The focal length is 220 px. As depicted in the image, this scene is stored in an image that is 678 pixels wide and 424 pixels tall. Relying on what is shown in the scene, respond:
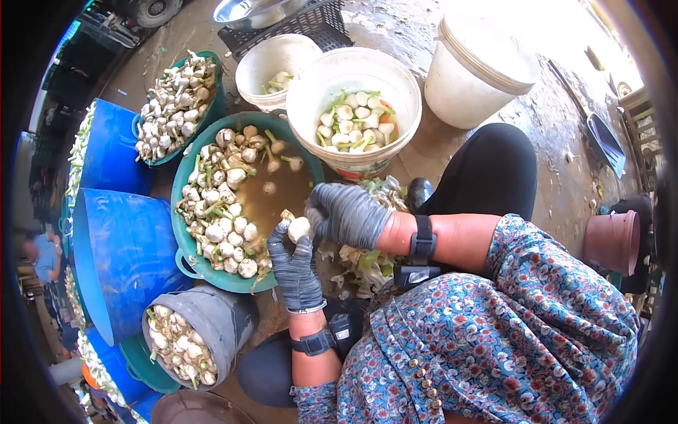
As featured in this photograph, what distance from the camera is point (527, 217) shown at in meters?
0.279

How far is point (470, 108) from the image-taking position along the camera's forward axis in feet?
1.643

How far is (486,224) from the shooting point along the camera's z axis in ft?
0.861

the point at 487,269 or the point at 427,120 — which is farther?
the point at 427,120

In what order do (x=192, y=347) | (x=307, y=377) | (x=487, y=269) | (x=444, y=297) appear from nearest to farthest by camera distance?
1. (x=444, y=297)
2. (x=487, y=269)
3. (x=307, y=377)
4. (x=192, y=347)

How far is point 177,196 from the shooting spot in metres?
0.603

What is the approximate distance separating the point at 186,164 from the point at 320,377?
743mm

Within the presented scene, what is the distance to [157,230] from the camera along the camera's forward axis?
582 millimetres

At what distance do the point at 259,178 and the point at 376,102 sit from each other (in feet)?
1.355

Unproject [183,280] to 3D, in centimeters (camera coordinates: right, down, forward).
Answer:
(-64.5, 26.6, 69.3)

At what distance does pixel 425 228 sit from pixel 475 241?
0.079 metres

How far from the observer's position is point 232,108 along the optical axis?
2.507 ft

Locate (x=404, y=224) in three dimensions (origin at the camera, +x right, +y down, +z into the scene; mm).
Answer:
(87, 12, 288)

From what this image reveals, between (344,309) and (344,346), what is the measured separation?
0.295 meters

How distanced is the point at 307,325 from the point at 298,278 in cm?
8.1

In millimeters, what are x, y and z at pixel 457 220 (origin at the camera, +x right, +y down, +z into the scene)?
(167, 7, 280)

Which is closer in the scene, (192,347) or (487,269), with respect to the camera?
(487,269)

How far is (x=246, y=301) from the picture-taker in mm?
665

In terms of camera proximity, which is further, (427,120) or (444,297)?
(427,120)

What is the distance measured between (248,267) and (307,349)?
0.373m

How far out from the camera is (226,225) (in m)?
0.572

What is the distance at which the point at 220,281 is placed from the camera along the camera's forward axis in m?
0.568

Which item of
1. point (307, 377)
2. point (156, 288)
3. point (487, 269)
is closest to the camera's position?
point (487, 269)
